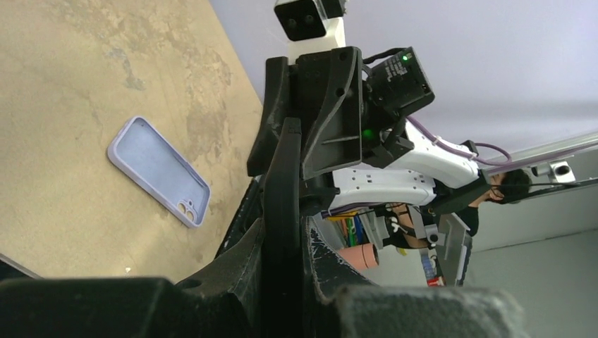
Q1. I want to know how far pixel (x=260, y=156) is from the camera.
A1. 246 mm from the camera.

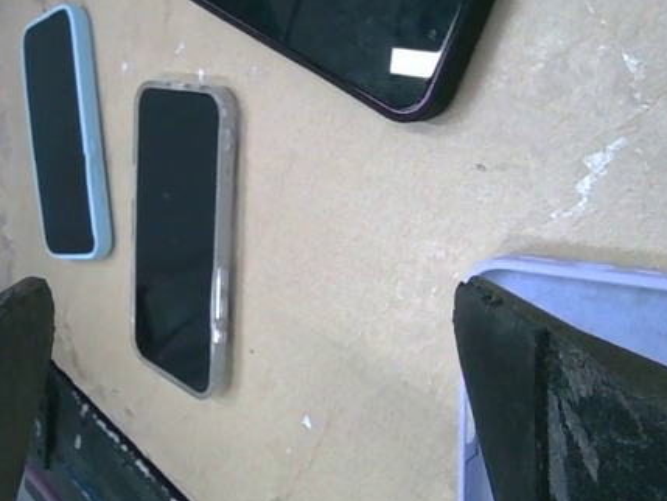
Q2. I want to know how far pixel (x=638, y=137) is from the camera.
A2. 186 mm from the camera.

